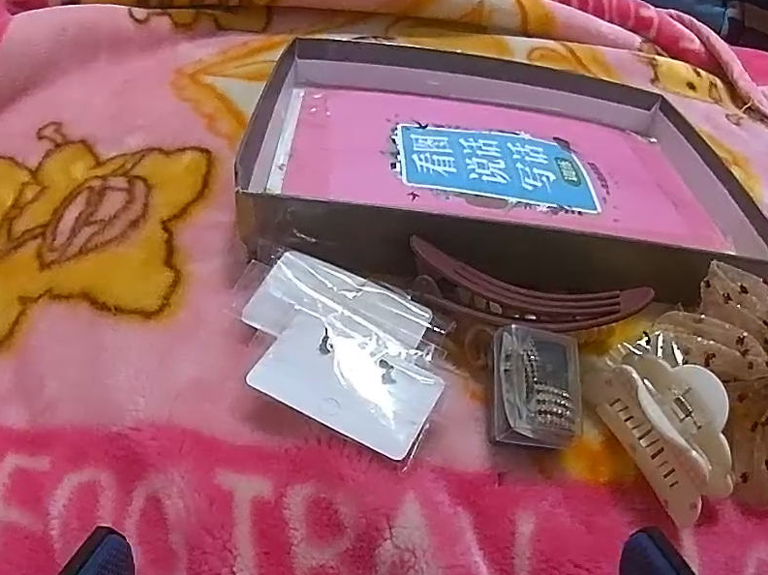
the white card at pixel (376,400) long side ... 6.5 cm.
